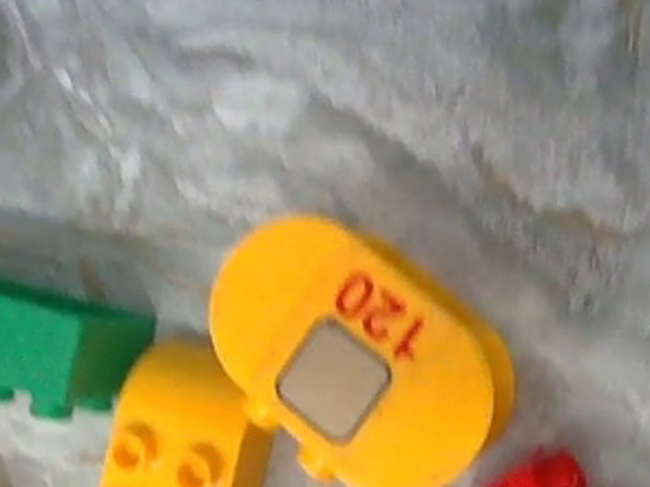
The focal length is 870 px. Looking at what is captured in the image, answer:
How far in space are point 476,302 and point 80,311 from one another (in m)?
0.09

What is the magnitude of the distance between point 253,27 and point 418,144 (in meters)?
0.05

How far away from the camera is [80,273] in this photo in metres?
0.23

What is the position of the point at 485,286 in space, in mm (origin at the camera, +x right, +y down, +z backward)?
(36, 10, -191)

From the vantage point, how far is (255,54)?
8.43 inches

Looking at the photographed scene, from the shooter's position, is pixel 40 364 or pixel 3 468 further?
pixel 3 468

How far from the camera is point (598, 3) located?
187mm

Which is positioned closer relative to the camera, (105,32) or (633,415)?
(633,415)

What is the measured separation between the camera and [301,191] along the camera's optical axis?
20.7 centimetres

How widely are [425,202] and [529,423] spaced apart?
0.179ft

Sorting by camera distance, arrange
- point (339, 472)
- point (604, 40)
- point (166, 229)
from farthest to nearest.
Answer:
point (166, 229) → point (604, 40) → point (339, 472)

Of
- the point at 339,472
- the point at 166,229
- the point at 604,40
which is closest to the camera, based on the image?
the point at 339,472

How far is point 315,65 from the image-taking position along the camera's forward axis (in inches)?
8.22

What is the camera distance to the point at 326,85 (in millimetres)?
207

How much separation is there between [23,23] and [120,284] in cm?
7.7

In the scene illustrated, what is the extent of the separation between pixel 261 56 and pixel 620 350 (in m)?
0.11

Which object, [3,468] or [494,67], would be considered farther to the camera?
[3,468]

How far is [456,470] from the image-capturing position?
0.518 feet

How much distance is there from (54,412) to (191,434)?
3.1 centimetres

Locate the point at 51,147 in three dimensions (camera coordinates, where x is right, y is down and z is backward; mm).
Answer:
(-71, -25, -232)

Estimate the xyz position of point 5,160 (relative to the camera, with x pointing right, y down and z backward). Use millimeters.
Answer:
(-85, -22, -236)

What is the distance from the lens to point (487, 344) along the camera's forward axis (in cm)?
17.9

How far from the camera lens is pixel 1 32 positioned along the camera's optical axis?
0.24m
